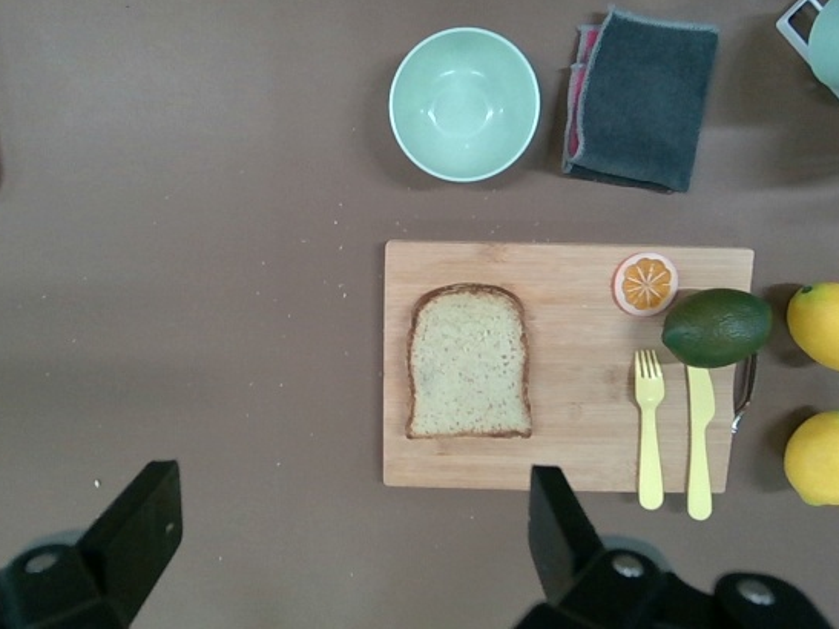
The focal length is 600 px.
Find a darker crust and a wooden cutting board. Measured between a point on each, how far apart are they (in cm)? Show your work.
Darker crust: at (468, 287), depth ≈ 53.0 cm
Wooden cutting board: at (585, 341), depth ≈ 54.1 cm
Gap across the image ≈ 11.9 cm
Depth gap = 54.1 - 53.0 = 1.1 cm
Distance = sqrt(gap across the image^2 + depth gap^2) = sqrt(11.9^2 + 1.1^2) = 12.0 cm
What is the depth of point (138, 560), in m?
0.13
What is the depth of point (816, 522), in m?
0.58
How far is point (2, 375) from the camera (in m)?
0.58
